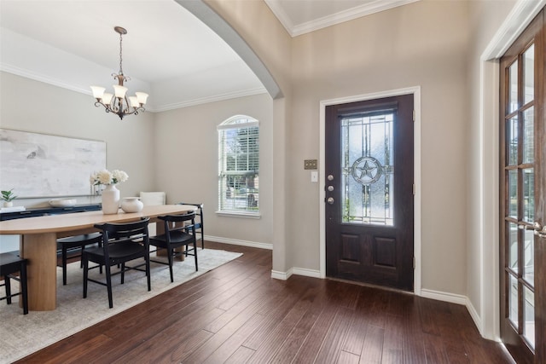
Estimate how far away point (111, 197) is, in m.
3.098
